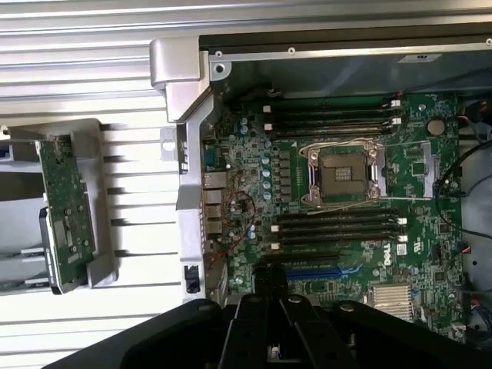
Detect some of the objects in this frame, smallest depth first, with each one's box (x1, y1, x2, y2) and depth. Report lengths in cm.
1. green motherboard: [38, 138, 95, 294], 31.2 cm
2. black cable: [435, 141, 492, 240], 33.5 cm
3. silver heatsink: [372, 284, 413, 321], 35.5 cm
4. green motherboard: [203, 95, 467, 341], 35.7 cm

